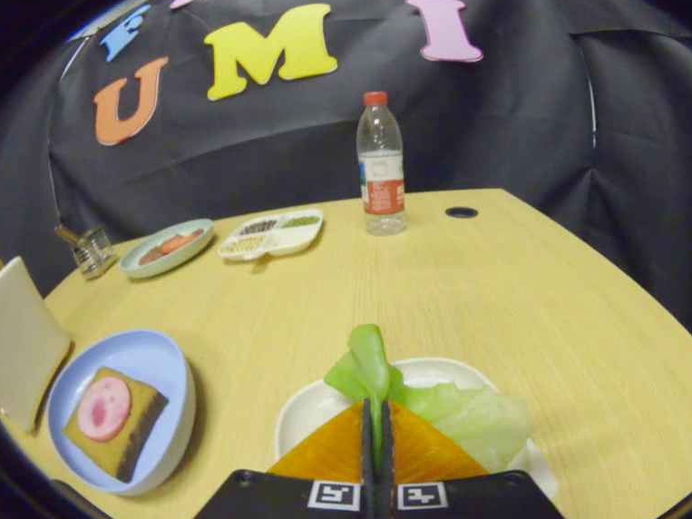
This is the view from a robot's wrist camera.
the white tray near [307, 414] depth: 17.0 cm
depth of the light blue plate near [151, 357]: 23.1 cm
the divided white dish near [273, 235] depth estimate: 46.4 cm
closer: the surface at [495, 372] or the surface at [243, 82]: The surface at [495, 372]
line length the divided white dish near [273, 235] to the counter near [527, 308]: 38.2 cm
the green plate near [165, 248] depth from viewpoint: 49.0 cm
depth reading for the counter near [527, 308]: 23.5 cm
